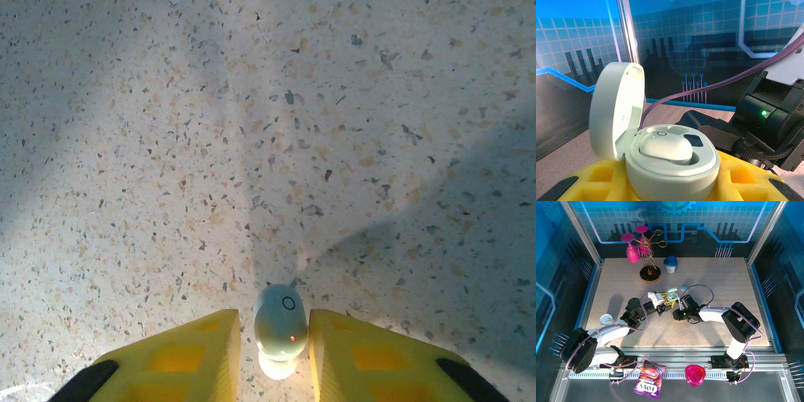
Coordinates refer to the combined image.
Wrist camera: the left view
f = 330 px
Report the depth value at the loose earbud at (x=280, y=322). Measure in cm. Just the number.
8.9
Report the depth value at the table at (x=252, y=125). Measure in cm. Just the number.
11.5
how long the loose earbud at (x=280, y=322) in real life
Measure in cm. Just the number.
2.9
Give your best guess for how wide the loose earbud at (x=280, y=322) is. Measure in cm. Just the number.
1.4
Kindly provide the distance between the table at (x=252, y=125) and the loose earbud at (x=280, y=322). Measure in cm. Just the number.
6.6
